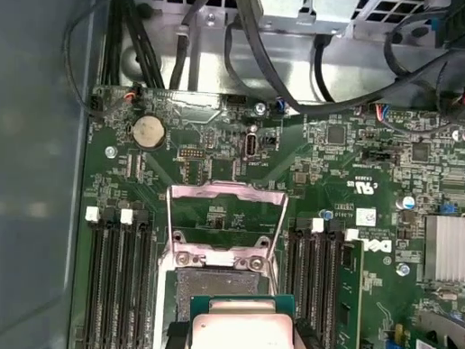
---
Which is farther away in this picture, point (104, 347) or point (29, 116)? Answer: point (104, 347)
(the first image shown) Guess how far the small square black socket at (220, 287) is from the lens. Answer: 9 inches
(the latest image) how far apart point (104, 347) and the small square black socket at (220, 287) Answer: 3 inches
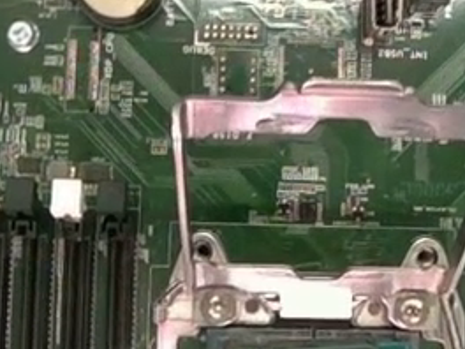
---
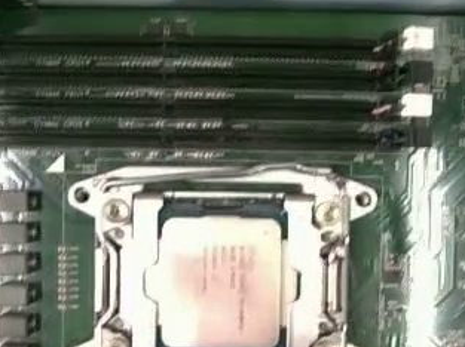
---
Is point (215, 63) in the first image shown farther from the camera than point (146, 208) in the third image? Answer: yes
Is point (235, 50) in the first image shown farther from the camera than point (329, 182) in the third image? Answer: yes
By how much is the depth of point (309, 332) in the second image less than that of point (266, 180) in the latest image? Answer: 1 inch
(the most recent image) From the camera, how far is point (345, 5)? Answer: 8 inches
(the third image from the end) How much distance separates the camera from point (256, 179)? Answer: 9 inches
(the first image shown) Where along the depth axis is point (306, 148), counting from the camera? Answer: 9 inches
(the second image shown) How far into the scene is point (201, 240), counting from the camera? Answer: 7 inches
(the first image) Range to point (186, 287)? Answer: 9 inches
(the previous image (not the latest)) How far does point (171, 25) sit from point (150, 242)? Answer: 2 inches
